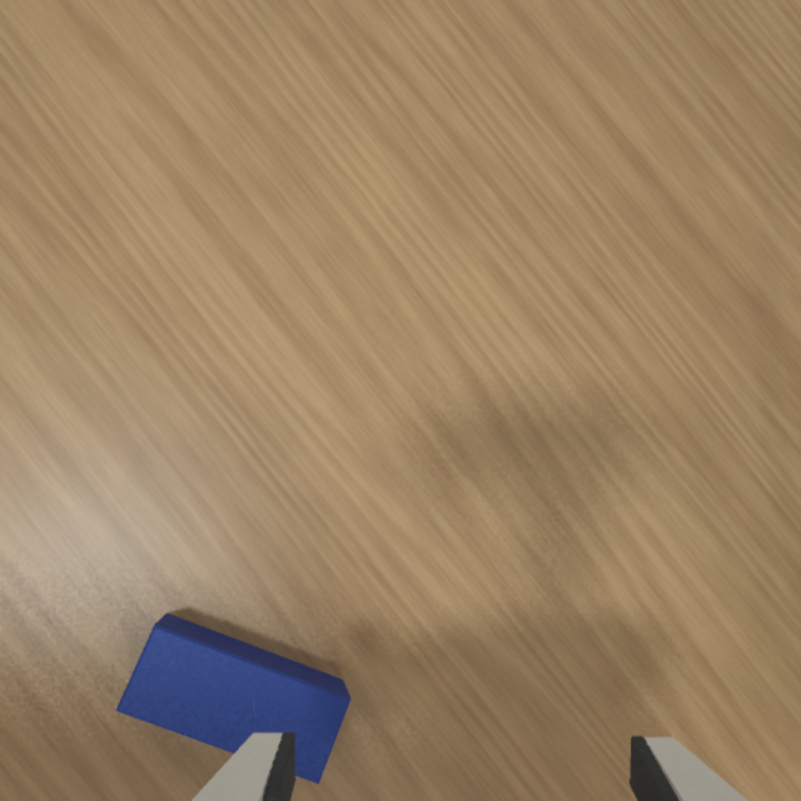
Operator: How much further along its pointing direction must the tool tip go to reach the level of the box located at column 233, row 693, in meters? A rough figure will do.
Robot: 0.07
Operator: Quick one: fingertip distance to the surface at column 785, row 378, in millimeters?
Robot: 223
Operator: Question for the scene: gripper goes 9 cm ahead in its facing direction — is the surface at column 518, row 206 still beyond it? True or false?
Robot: True.
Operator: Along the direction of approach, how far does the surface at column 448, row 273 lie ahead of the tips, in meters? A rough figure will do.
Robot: 0.14
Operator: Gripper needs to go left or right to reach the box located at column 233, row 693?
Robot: left
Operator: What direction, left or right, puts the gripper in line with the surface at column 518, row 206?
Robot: right
